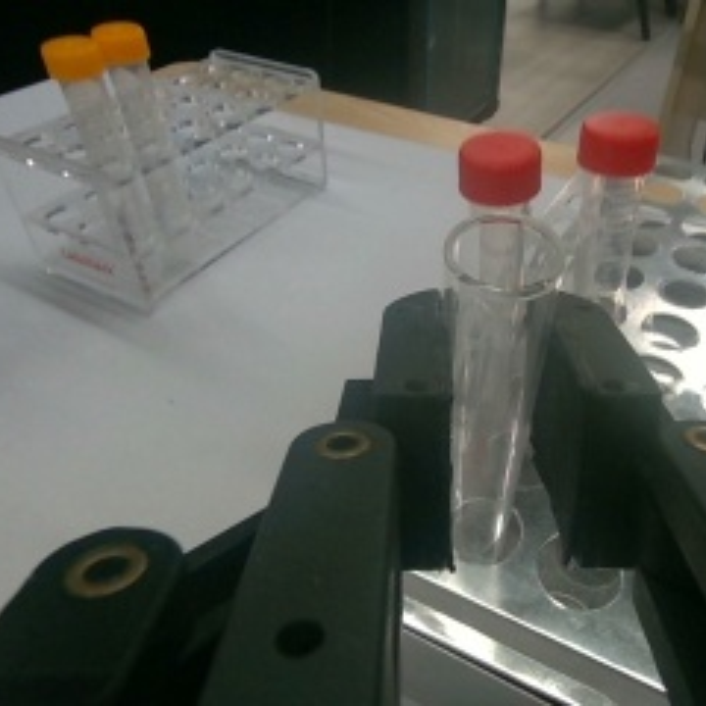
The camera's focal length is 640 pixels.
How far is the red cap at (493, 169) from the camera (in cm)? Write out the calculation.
Physical size: about 1.9 cm
Endpoints: (460, 169), (539, 169)
Apparent size = 539 - 460 = 79 px
Distance from the camera = focal length * physical size / apparent size = 640 * 1.9 / 79 = 15.4 cm
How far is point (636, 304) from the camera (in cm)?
21.4
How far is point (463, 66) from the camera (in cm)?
180.2
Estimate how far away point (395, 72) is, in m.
1.52
